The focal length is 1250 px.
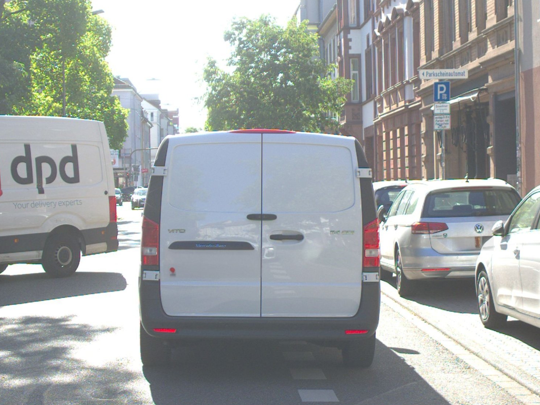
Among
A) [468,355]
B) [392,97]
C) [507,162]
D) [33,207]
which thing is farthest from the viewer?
[392,97]

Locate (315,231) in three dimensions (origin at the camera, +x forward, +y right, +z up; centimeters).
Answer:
(919, 33, -21)

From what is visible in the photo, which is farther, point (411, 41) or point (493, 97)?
point (411, 41)

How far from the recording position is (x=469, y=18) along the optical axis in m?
35.6

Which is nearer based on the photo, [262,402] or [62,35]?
[262,402]

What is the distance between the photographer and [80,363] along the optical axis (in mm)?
10379

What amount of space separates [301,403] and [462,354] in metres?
3.21

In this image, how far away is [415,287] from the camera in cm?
1597

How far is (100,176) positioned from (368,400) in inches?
472

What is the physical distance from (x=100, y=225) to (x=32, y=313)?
18.6 ft

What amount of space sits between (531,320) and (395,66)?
39696 millimetres

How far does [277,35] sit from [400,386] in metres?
37.9

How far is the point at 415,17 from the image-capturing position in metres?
44.9

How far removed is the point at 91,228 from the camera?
20.2m

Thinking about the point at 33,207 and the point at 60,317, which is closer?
the point at 60,317

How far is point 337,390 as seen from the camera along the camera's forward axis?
30.3ft

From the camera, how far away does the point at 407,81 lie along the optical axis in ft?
154

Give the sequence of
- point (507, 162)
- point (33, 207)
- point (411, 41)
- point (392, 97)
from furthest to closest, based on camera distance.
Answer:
1. point (392, 97)
2. point (411, 41)
3. point (507, 162)
4. point (33, 207)

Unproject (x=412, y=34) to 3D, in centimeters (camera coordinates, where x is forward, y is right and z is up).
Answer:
(4627, 526, 618)

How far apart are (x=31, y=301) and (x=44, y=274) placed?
16.3 feet

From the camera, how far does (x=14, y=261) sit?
18.8 metres

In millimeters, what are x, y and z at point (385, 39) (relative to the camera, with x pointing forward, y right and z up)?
(52768, 4868, 6843)

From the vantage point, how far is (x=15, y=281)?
19.5 meters
